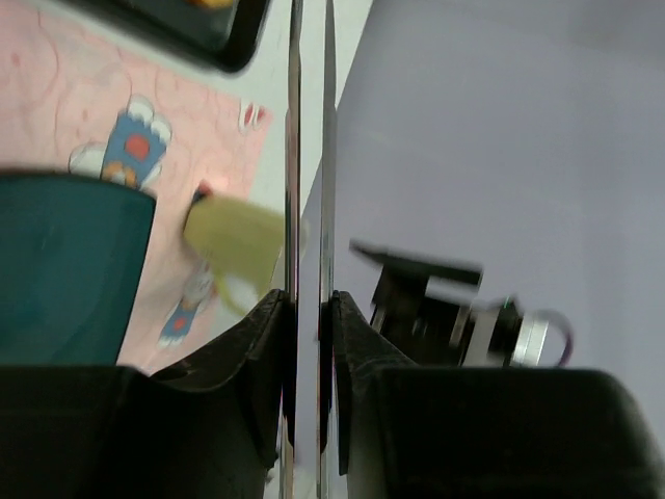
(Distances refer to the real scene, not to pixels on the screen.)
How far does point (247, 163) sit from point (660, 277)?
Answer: 68.0 cm
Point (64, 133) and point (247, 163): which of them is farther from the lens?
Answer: point (247, 163)
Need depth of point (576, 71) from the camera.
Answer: 66.0 cm
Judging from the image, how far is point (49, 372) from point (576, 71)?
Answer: 82.2 cm
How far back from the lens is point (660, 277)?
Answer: 66.0 cm
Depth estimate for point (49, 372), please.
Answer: 3.4 cm
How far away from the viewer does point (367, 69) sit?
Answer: 75.6 cm
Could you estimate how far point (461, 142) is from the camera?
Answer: 72.4 cm
